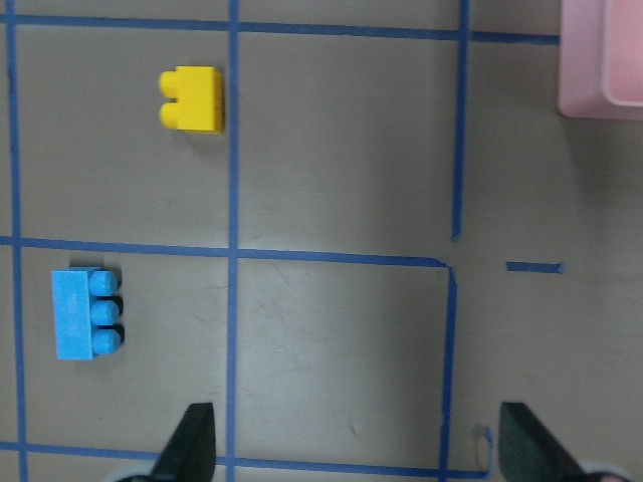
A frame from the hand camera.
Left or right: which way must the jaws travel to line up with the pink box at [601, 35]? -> Right
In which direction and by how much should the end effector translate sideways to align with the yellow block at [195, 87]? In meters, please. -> Left by 0.144 meters
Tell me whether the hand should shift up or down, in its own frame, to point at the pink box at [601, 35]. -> Up
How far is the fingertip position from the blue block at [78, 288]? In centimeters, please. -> 42.3 centimeters
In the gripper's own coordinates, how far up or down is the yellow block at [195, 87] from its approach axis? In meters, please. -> Up by 0.177 meters
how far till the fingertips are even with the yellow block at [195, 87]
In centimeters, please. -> 32.7 centimeters
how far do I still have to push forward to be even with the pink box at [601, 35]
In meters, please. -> 0.264 meters
